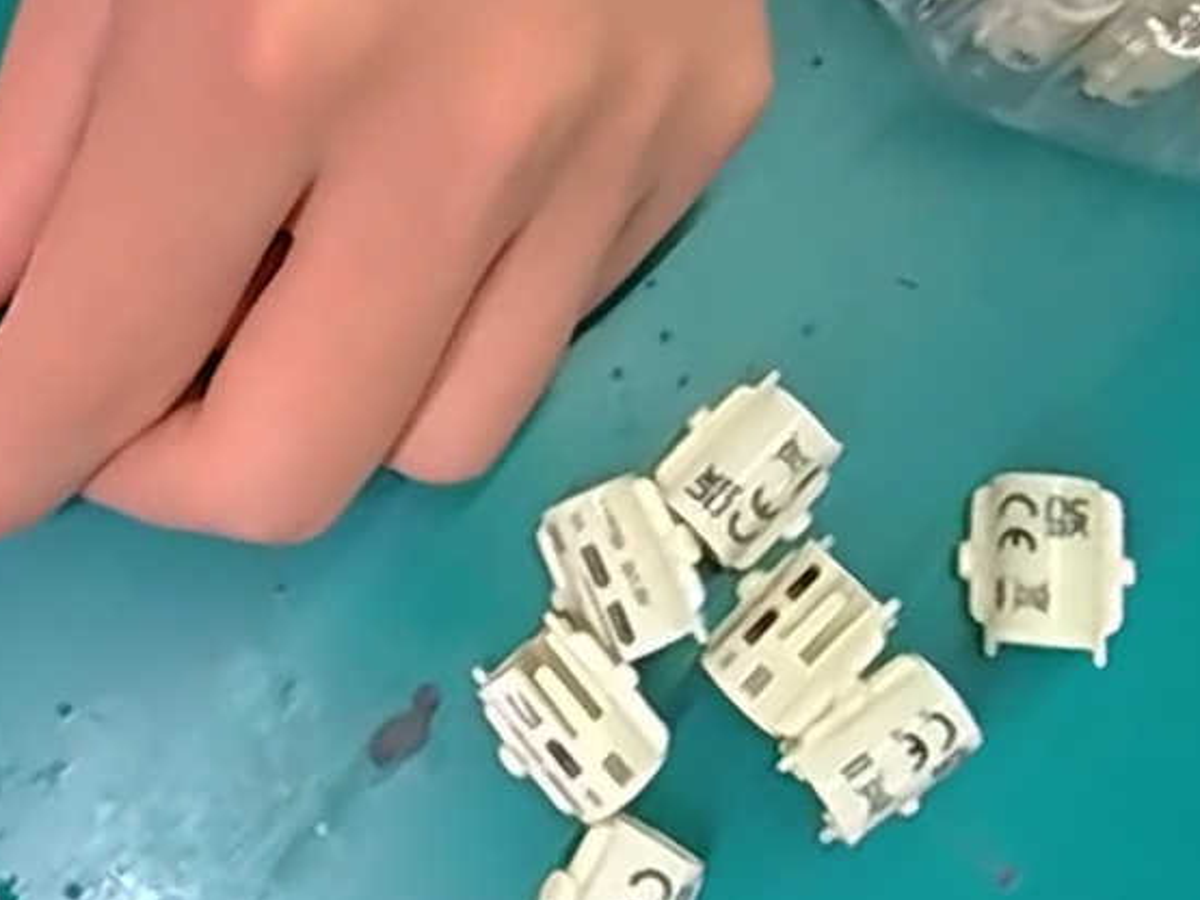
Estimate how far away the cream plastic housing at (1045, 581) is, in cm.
18.9
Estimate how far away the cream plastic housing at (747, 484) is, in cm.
19.1
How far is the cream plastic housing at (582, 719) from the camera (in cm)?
18.5
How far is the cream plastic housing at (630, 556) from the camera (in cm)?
18.8
